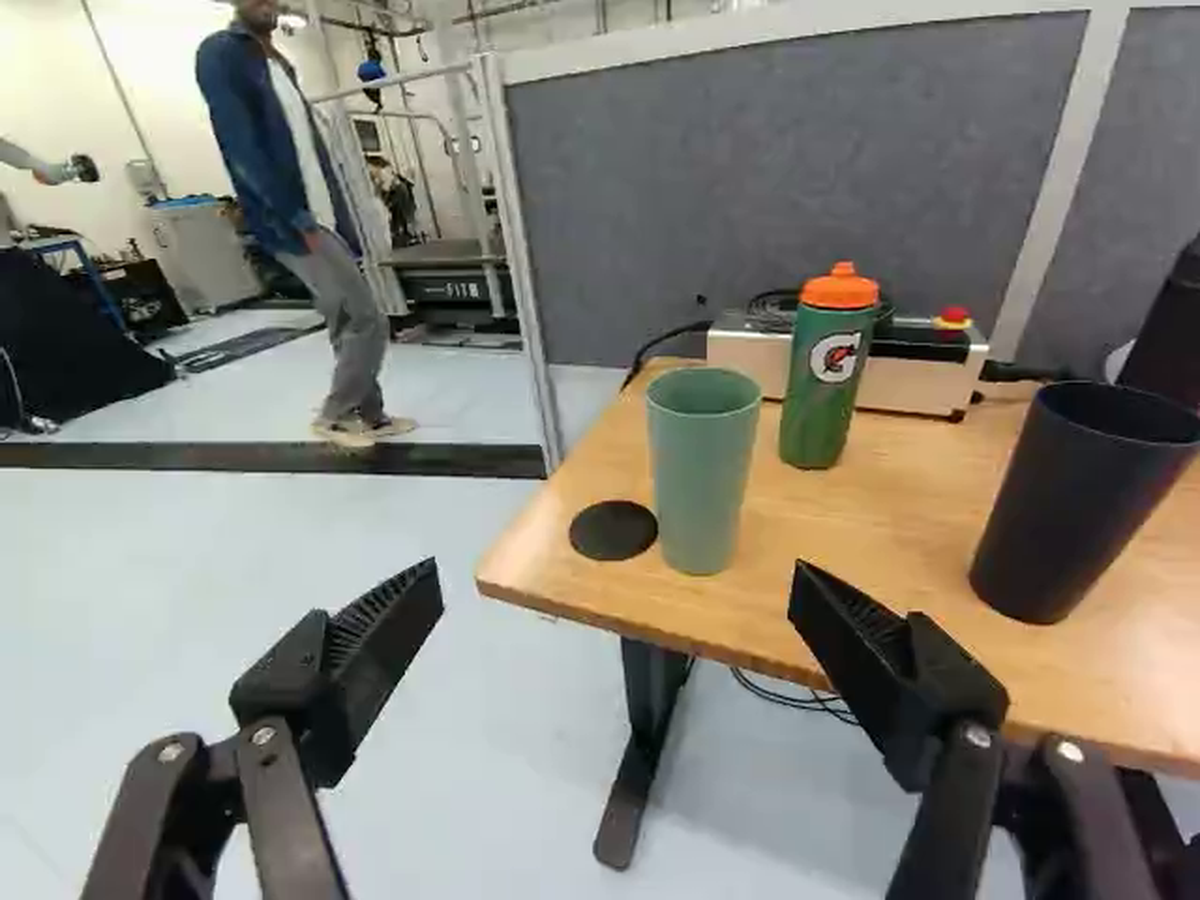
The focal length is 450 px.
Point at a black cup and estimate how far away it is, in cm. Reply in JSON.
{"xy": [1101, 450], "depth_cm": 25.5}
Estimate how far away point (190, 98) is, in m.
4.214
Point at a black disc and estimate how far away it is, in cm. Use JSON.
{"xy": [614, 529], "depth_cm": 45.7}
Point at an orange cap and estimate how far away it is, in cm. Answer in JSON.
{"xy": [844, 289], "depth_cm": 42.0}
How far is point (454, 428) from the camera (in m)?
2.135
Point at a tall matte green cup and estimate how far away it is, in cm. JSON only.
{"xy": [705, 482], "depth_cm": 33.6}
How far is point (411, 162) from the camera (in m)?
6.130
